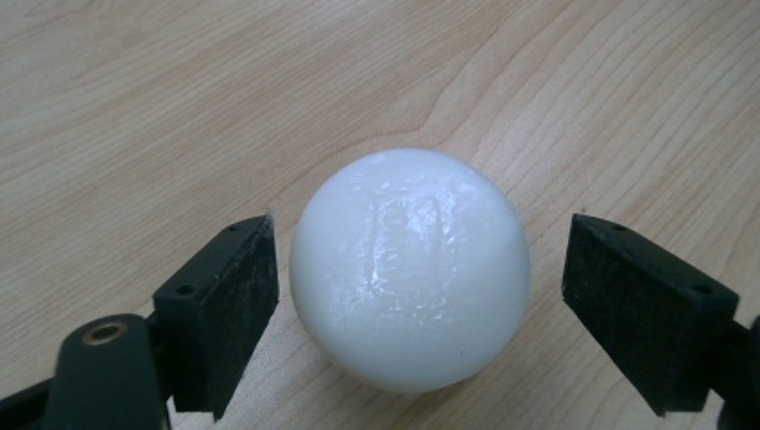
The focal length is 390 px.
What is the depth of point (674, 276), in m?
0.07
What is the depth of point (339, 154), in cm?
14.7
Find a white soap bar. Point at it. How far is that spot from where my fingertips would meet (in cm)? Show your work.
Where the fingertips would meet: at (413, 241), depth ≈ 11.4 cm
White soap bar: at (409, 264), depth ≈ 9.6 cm
Ahead = object depth - fingertip depth = 9.6 - 11.4 = -1.8 cm
Right of the fingertips ≈ -0.2 cm
Down from the fingertips ≈ 0.5 cm
Distance = sqrt(ahead^2 + right^2 + down^2) = sqrt((-1.8)^2 + (-0.2)^2 + 0.5^2) = 1.9 cm
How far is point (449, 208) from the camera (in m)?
0.10
